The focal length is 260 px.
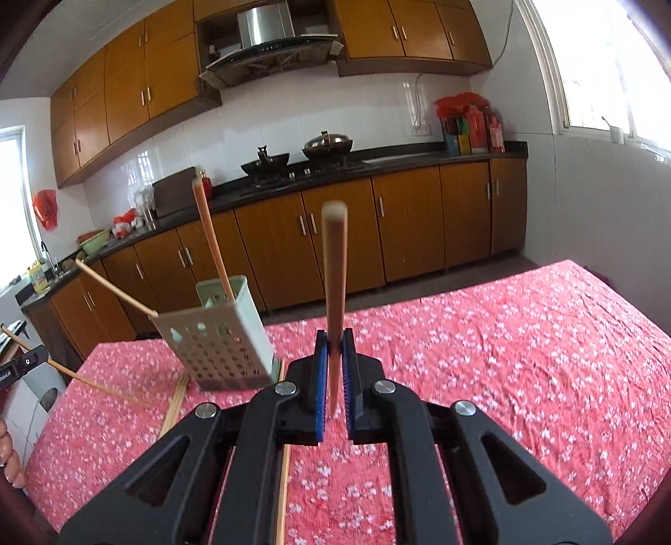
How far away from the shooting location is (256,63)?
3.641 ft

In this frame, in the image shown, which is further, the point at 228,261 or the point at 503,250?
the point at 503,250

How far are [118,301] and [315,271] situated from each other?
4.788 feet

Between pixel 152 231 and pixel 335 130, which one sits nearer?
pixel 152 231

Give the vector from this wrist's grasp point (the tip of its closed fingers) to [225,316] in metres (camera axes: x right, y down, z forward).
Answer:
(-0.115, 0.009, 0.120)

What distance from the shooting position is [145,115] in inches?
42.09

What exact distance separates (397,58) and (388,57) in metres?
0.067

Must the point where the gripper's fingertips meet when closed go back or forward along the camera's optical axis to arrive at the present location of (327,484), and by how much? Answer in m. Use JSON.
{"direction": "forward", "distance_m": 0.050}

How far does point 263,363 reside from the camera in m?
0.291

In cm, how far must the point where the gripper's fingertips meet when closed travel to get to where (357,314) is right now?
29.3

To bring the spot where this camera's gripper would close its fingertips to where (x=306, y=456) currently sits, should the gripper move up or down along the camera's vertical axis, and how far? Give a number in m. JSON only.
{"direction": "down", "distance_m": 0.148}

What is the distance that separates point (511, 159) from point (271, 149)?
1607 millimetres

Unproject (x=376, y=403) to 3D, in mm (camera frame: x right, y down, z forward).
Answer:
(12, 39, 70)

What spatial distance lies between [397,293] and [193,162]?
1.692 meters

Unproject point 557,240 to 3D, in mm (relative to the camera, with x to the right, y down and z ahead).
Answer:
(1418, -201, 1191)

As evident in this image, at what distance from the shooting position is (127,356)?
1.284 feet

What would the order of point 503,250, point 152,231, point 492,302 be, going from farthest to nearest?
1. point 503,250
2. point 152,231
3. point 492,302

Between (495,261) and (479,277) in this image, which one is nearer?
(479,277)

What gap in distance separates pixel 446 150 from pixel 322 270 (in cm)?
132.0

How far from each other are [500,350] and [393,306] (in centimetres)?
19.0

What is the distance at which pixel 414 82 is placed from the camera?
4.889 ft

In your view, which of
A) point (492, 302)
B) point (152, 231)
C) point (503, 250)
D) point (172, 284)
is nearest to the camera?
point (492, 302)

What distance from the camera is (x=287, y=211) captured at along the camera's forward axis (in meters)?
1.283

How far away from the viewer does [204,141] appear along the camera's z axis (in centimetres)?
152.1

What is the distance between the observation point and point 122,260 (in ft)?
4.119

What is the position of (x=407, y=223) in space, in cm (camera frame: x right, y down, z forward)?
(40.2, -27.1, 138.6)

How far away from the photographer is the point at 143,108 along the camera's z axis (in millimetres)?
1044
